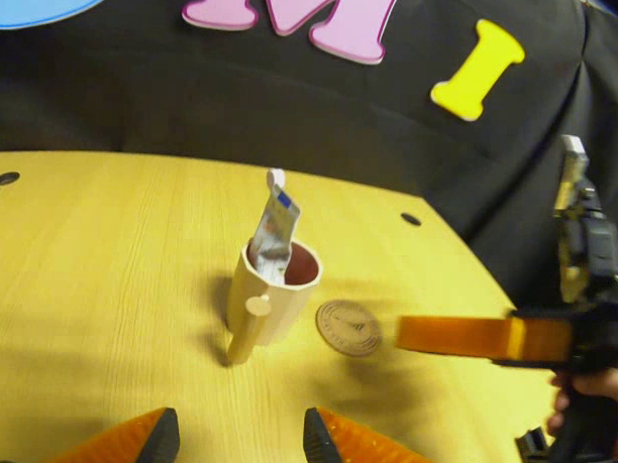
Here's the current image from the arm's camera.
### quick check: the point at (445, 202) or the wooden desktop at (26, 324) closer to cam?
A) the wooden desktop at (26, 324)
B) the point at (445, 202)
A

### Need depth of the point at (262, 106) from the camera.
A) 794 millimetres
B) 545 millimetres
B

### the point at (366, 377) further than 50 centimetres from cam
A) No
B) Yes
A

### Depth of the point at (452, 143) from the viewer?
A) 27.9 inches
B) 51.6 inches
A

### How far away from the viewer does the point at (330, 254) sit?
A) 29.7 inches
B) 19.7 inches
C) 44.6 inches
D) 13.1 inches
B

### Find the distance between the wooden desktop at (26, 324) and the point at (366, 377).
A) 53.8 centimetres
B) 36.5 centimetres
B

